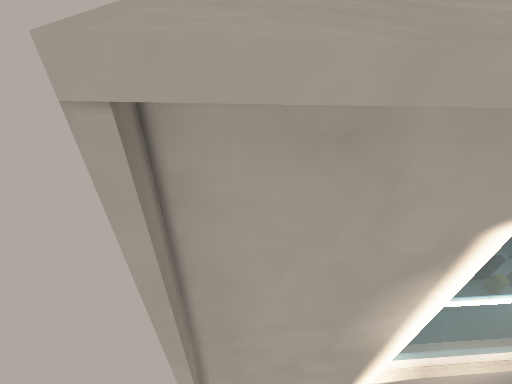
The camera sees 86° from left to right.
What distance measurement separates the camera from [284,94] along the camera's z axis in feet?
1.359

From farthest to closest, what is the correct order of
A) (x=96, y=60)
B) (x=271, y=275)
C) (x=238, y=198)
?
1. (x=271, y=275)
2. (x=238, y=198)
3. (x=96, y=60)

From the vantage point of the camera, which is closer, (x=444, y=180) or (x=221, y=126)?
(x=221, y=126)

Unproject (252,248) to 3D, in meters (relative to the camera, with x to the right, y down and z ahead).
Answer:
(-0.012, 0.188, 0.910)

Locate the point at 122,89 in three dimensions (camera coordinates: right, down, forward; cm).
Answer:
(-19.1, -14.7, 39.1)

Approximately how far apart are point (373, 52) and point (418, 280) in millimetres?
1058

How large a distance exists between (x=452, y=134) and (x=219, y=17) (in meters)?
0.615

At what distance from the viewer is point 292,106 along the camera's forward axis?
1.986ft

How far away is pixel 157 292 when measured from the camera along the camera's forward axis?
819mm

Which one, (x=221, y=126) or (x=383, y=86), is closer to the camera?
(x=383, y=86)

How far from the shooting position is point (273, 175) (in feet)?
2.372

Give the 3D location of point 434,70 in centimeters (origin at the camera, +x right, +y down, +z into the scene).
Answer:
(26.7, -18.2, 40.9)

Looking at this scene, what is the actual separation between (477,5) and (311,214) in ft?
3.423

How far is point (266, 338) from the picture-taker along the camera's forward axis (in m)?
1.373

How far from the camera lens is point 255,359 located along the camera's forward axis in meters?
1.541

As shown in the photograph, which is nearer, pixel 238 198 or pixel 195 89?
pixel 195 89

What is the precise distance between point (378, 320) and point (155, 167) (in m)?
1.281

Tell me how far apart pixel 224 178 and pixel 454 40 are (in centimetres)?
52.8

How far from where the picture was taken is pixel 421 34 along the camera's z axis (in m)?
0.452

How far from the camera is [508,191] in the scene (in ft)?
2.727

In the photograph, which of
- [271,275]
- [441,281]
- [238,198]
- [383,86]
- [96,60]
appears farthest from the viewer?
[441,281]

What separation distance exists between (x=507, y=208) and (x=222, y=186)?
3.006 ft

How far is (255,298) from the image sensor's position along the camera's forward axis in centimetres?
111.7
